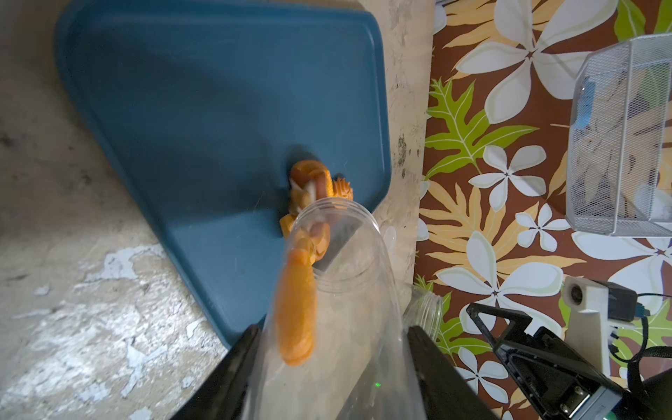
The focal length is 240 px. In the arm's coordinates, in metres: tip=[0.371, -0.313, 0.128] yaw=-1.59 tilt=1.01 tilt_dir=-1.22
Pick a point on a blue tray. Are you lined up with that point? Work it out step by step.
Blue tray: pixel (182, 109)
Going straight down, the gripper lands at: (198, 274)
Offset right in the picture ≈ -0.002 m
Offset up in the picture ≈ 0.097 m
Picture right, in the arm's axes = (cos(yaw), sin(yaw)) = (cos(-1.59), sin(-1.59)) = (-0.019, -1.000)
Picture up, in the arm's axes = (-sin(yaw), cos(yaw)) = (1.000, -0.019)
Move = offset right × picture right + offset up × picture up = -0.002 × (-0.019, -1.000) + 0.097 × (1.000, -0.019) = (0.097, 0.000) m
Target = tip + move = (0.371, -0.313) + (0.097, 0.000) = (0.468, -0.313) m
Distance to move = √(0.097² + 0.000²) = 0.097 m
Lined up (within 0.02 m)? 0.097 ≥ 0.02, so no
